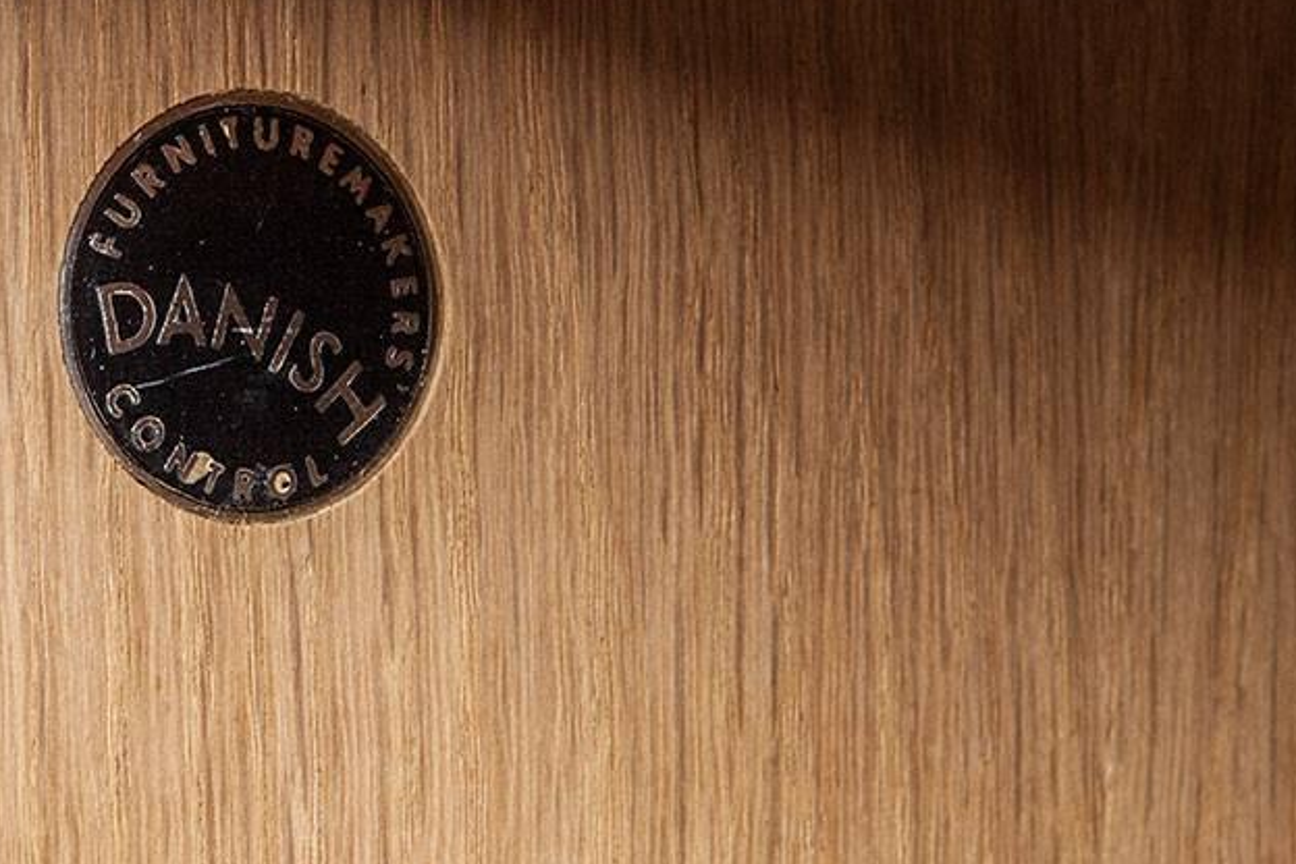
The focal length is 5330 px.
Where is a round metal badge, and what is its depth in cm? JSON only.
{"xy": [250, 306], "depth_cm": 25.0}
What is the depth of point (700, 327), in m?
0.263
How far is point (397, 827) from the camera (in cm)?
25.2
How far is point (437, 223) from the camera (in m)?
0.254
